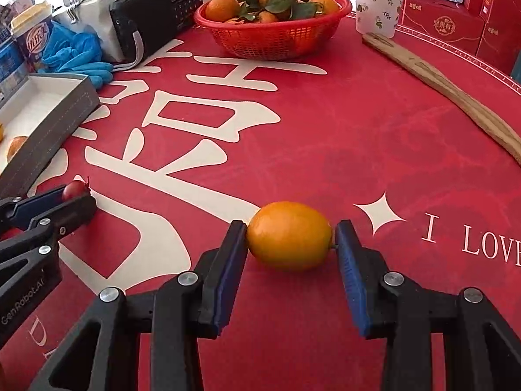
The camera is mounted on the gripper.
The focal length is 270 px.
| the small orange fruit seen at (287, 234) breadth | 3.5cm |
| farther from lens, the small orange fruit seen at (287, 234) or the basket | the basket |
